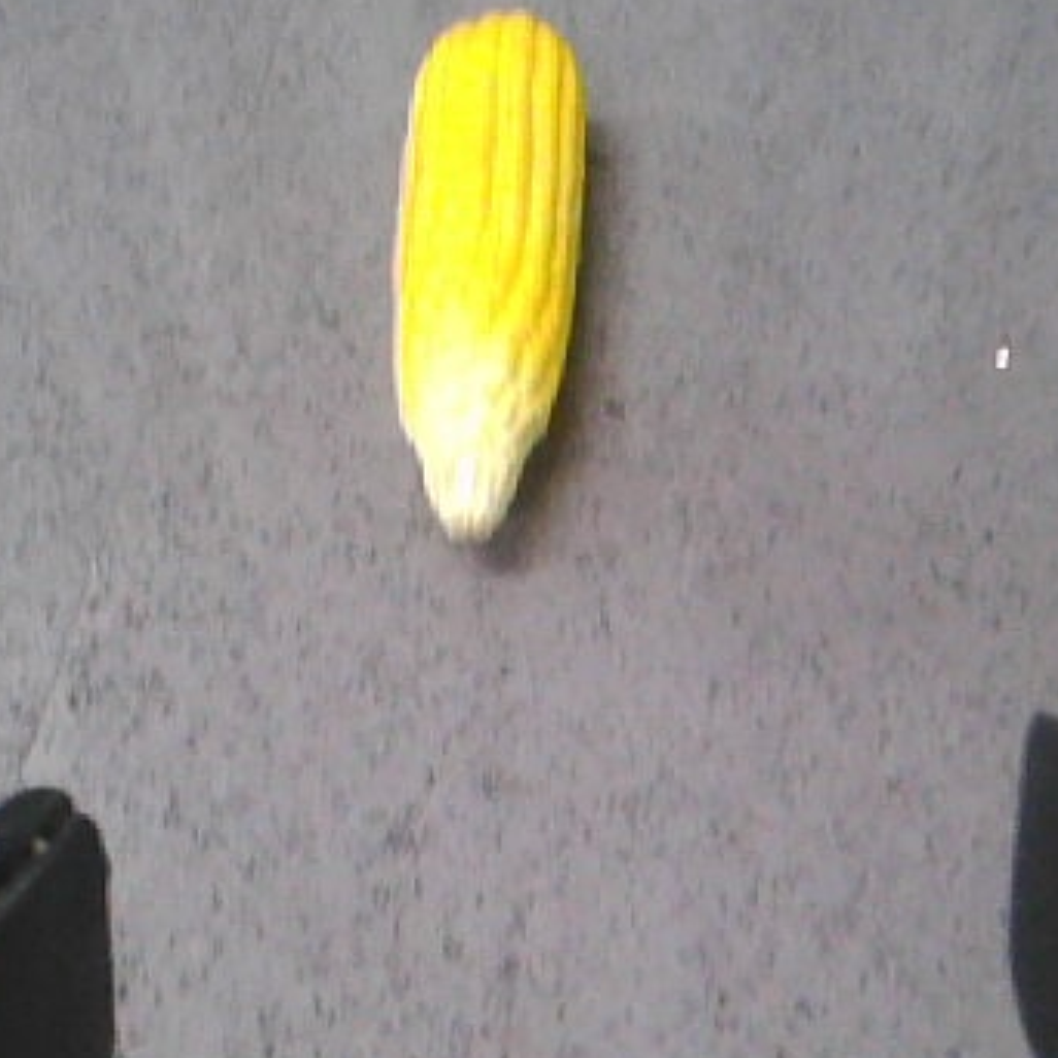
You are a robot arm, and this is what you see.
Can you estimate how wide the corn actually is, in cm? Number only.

4.6

